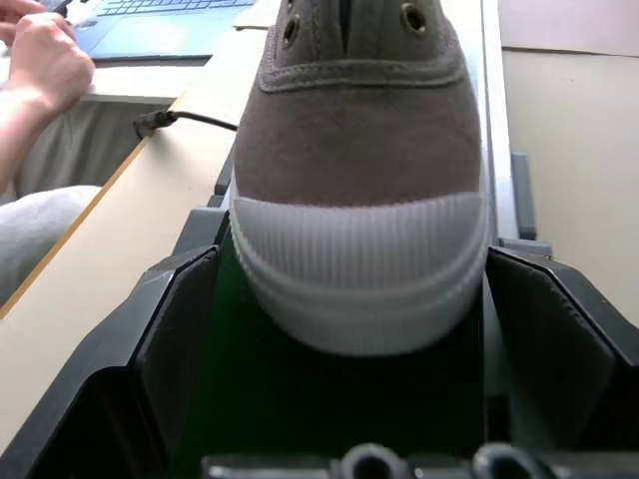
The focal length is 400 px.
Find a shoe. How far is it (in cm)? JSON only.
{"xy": [360, 205], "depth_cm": 7.7}
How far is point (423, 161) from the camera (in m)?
0.08
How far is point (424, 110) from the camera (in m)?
0.08
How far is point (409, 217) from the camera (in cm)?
7.4
